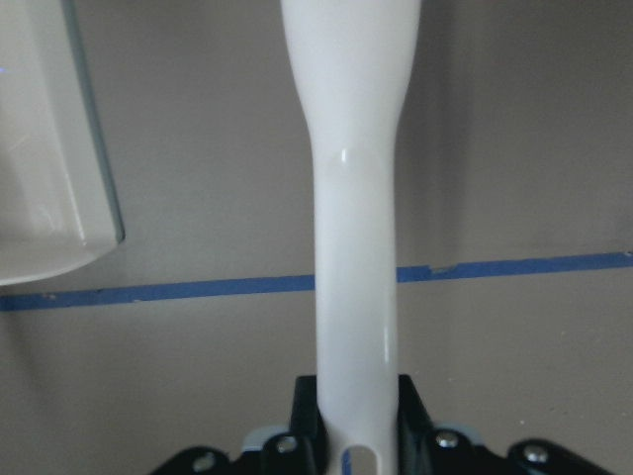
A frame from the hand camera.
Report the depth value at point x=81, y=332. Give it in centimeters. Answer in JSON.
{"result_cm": 27.7}
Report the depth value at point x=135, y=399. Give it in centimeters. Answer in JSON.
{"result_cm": 29.3}
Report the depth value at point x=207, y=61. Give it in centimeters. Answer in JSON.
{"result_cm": 23.5}
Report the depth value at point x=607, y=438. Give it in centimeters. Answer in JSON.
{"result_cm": 32.0}
